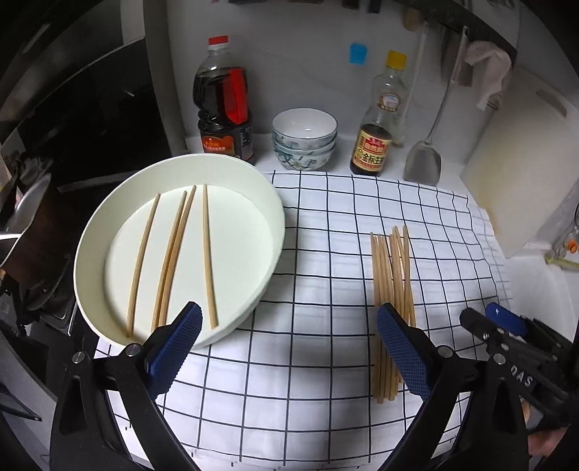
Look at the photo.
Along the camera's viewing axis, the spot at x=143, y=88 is 25.6 cm out.
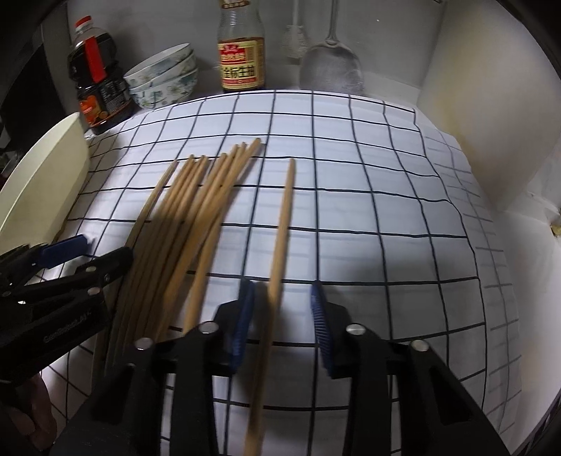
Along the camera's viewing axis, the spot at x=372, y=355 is 6.1 cm out.
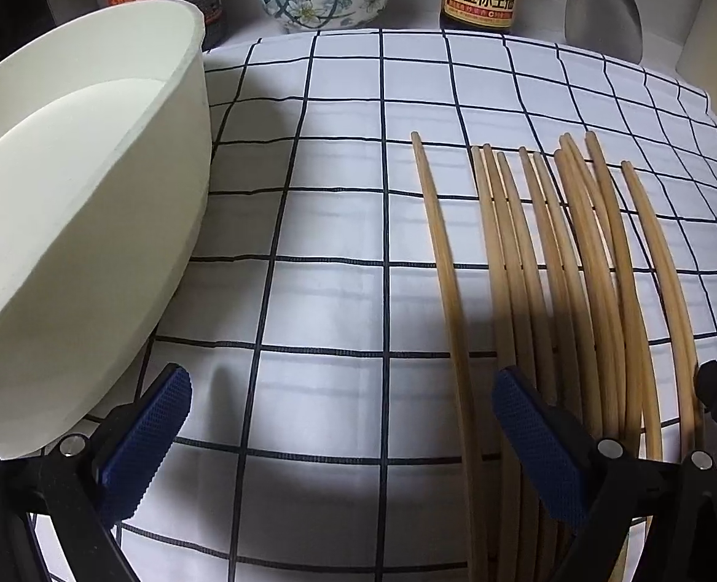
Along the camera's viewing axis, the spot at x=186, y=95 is 9.9 cm out.
